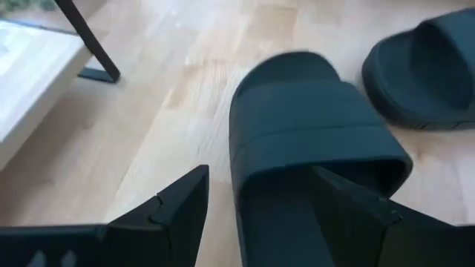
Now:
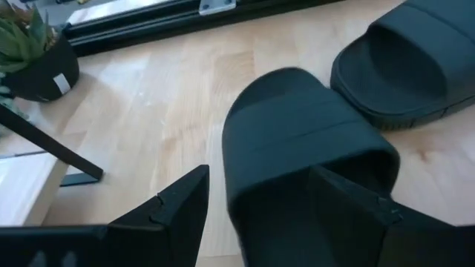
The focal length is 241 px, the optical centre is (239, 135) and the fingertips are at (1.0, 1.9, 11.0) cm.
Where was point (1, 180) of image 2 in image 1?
[18, 54]
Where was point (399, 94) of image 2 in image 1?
[424, 96]
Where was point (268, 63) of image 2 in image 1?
[310, 27]
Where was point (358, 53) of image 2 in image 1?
[398, 46]
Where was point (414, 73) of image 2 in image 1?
[446, 80]
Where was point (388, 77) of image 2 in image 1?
[419, 78]
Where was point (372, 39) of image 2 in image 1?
[418, 37]
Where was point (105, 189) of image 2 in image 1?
[119, 92]
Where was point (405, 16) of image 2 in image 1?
[462, 23]
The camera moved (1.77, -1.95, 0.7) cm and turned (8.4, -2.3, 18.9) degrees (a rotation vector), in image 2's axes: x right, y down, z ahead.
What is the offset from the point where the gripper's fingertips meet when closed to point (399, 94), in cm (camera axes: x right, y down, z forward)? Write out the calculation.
Match in image 1: (424, 96)
Lens distortion: small
Without the rotation = (424, 96) rotated by (-8.4, 2.3, -18.9) degrees = (416, 71)
Disparity in y = 71 - 94 = -23 px
Pixels from centre = 71 - 135 = -64 px
Depth = (focal length · move down - pixels from centre · move ahead) / disparity = (241 · (-1.95) - (-64) · 0.7) / (-23) = (-469.95 - (-44.8)) / (-23) = -425.15 / (-23) = 18.5 cm
Right of the camera = (x - centre x) · depth / focal length = (399 - 239) · 18.5 / 241 = 12.3 cm
Down from the camera = (y - centre y) · depth / focal length = (94 - 135) · 18.5 / 241 = -3.1 cm
From the fingertips = (right, down, depth) - fingertips = (12.3, -3.1, 18.5) - (1.0, 1.9, 11.0) = (11.3, -5.0, 7.5) cm
Is that point where the fingertips would close? no
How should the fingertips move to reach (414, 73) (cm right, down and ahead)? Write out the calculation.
Match in image 1: (446, 80)
Lens distortion: small
Without the rotation = (446, 80) rotated by (-8.4, 2.3, -18.9) degrees = (430, 50)
Disparity in y = 50 - 73 = -23 px
Pixels from centre = 50 - 135 = -85 px
Depth = (focal length · move down - pixels from centre · move ahead) / disparity = (241 · (-1.95) - (-85) · 0.7) / (-23) = (-469.95 - (-59.5)) / (-23) = -410.45 / (-23) = 17.8 cm
Right of the camera ≈ 13.1 cm
Down from the camera ≈ -4.7 cm
From the fingertips = (right, down, depth) - fingertips = (13.1, -4.7, 17.8) - (1.0, 1.9, 11.0) = (12.1, -6.6, 6.8) cm
Is that point where the fingertips would close? no
